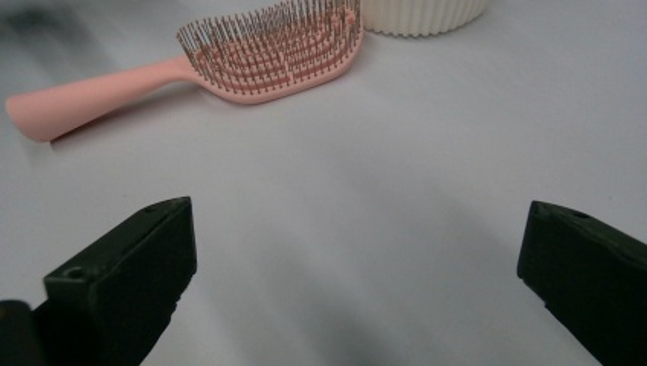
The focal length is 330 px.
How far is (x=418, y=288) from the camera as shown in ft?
0.466

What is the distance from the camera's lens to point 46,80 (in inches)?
9.92

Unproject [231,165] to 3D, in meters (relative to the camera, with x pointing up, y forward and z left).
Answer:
(0.010, 0.189, 0.052)

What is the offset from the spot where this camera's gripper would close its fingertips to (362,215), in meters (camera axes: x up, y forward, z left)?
(-0.010, 0.052, -0.011)

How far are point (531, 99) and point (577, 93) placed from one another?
2.8 centimetres

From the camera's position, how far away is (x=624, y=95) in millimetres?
194

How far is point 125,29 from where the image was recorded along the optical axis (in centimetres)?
28.2

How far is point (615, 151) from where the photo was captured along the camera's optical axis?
17.2cm

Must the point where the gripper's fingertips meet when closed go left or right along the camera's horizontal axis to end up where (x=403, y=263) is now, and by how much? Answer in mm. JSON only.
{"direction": "right", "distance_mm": 27}

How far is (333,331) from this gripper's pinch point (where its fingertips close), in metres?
0.059

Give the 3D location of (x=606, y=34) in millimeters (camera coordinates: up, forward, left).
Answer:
(102, 226, -194)

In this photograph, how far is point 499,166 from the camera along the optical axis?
173mm

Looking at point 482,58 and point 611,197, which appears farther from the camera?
point 482,58

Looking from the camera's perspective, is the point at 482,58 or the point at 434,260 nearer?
the point at 434,260

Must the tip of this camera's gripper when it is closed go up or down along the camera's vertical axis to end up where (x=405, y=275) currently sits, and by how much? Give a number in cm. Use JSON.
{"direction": "down", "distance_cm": 3.4}

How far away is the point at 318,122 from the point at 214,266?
0.101 m

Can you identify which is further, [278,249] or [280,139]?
[280,139]

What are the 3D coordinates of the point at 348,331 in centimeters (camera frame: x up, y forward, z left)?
(-6.1, 13.5, -1.0)

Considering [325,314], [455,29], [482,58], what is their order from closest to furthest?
[325,314] → [482,58] → [455,29]

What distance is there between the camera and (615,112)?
18.7 centimetres

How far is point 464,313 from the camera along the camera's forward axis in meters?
0.135

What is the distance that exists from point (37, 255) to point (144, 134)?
0.085m

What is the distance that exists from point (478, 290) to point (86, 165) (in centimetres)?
22.4

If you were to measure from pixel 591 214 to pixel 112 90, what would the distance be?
0.269 metres

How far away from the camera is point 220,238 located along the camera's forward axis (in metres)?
0.163

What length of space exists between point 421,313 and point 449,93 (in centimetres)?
13.5

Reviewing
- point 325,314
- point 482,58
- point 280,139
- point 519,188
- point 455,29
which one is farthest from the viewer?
point 455,29
